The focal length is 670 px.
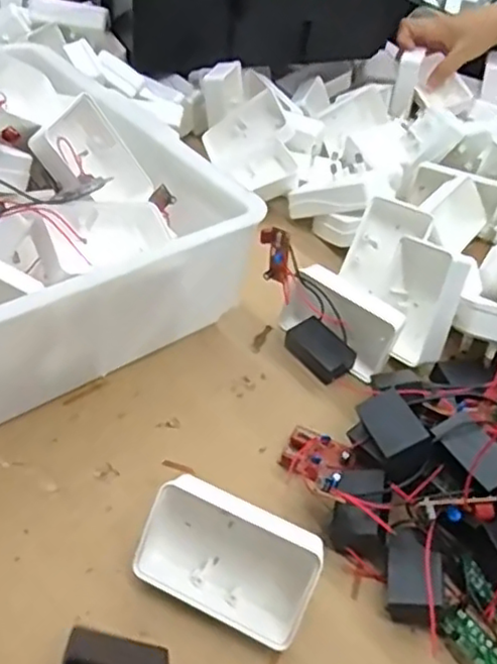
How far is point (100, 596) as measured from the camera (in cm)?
35.8

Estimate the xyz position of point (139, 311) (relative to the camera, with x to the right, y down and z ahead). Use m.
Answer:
(-0.073, -0.014, 0.450)

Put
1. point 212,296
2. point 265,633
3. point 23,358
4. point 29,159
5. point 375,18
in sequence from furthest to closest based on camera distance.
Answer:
point 375,18
point 212,296
point 29,159
point 23,358
point 265,633

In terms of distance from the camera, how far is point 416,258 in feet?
1.740

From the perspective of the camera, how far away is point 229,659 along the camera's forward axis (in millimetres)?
349

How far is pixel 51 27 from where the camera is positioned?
2.412 ft

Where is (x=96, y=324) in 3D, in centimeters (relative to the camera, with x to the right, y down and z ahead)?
(-9.7, -0.5, 42.5)

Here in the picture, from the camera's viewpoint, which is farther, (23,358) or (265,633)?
(23,358)

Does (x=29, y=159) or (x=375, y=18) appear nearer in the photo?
(x=29, y=159)

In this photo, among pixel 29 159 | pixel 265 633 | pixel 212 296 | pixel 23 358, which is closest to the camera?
pixel 265 633

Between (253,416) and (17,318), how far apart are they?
18.2 centimetres

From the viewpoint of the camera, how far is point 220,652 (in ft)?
1.151

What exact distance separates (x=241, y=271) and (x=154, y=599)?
0.238 m

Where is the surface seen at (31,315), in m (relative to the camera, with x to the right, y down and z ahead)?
(-0.120, -0.009, 0.367)

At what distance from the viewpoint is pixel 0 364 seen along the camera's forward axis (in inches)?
14.96

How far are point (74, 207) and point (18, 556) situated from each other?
0.693ft

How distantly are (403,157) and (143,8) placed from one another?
0.314 meters

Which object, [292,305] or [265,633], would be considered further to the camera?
[292,305]

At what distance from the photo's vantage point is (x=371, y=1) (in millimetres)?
783

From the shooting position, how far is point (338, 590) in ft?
1.270

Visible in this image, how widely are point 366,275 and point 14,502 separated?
0.337 metres

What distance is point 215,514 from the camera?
14.55 inches

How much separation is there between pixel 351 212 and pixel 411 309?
0.415 feet
